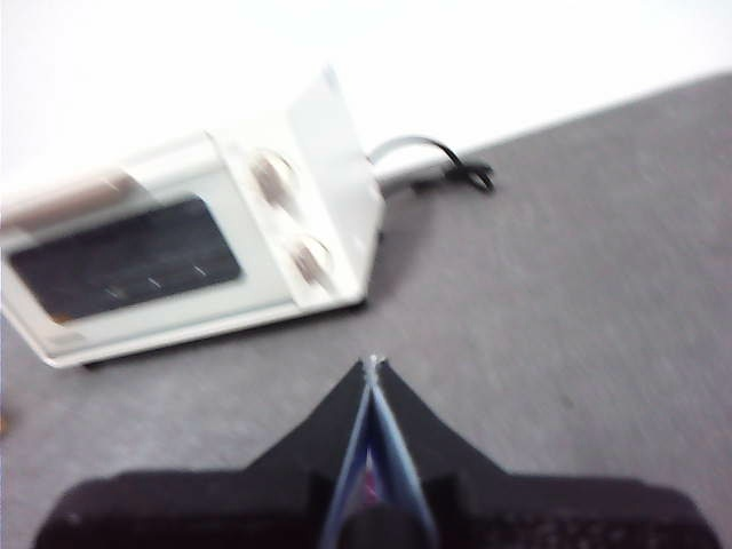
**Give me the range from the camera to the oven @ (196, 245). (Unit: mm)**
about 455 mm

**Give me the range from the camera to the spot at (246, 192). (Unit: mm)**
about 417 mm

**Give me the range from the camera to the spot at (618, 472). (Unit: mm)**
about 276 mm

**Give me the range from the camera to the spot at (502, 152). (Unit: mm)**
about 738 mm

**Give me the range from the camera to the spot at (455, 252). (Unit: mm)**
about 536 mm

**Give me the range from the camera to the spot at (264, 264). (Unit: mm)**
about 457 mm

